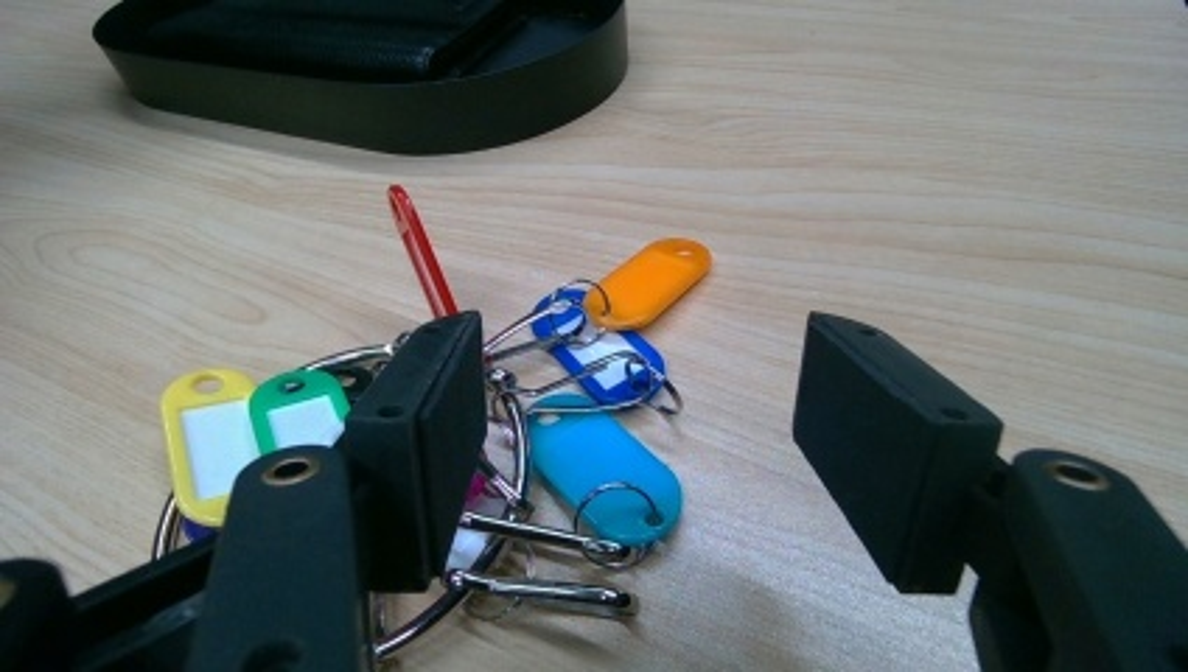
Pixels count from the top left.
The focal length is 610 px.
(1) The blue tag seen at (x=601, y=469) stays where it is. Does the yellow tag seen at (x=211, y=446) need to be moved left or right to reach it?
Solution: right
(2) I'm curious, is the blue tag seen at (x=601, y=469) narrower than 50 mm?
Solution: yes
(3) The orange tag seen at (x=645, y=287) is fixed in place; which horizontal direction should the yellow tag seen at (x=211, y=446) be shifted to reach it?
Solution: right
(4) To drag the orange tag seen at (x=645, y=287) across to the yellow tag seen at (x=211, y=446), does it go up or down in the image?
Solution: down
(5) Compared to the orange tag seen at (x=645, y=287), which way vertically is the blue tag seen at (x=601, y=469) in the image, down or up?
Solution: down
